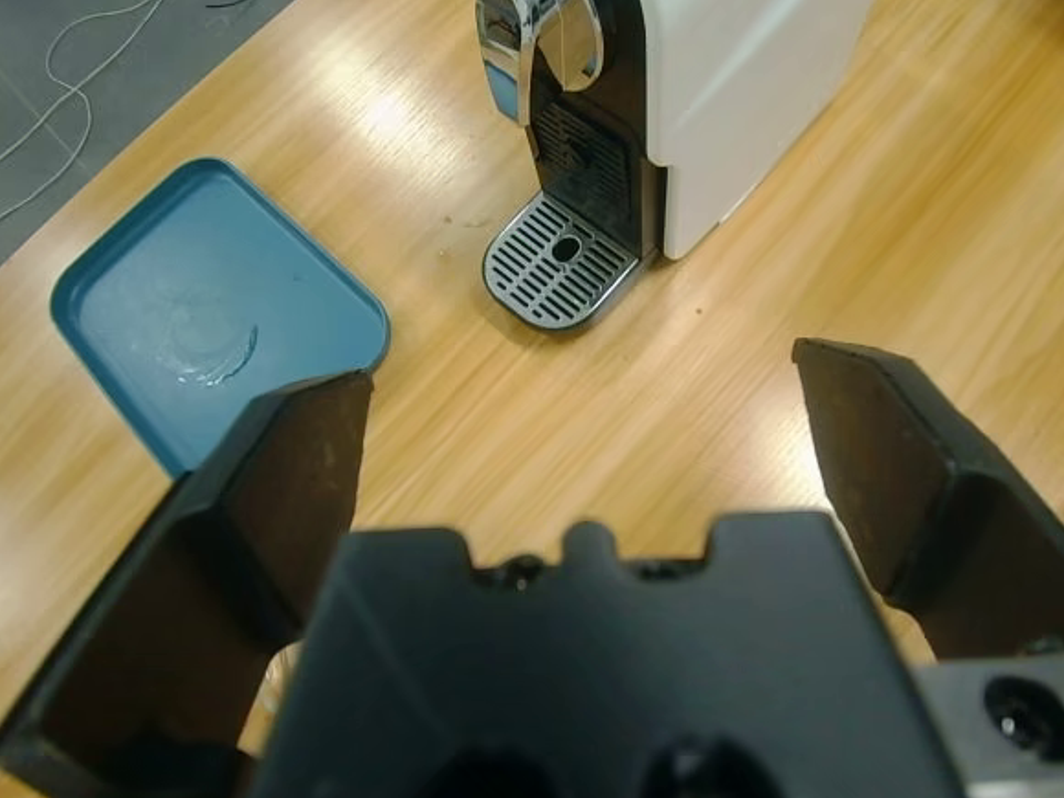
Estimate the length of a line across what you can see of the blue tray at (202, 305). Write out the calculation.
True size ≈ 17.2 cm
Edge pixels: (111, 397), (310, 241)
Size in the image = √((310 - 111)² + (397 - 241)²) = 253 px
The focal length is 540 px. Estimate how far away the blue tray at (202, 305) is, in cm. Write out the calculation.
Depth = focal length × true size / size in the image = 540 × 17.2 / 253 = 36.7 cm
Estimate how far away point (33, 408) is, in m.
0.378
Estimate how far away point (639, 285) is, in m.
0.357
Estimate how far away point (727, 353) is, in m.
0.338
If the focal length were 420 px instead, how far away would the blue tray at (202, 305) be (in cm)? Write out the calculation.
Depth = focal length × true size / size in the image = 420 × 17.2 / 253 = 28.6 cm
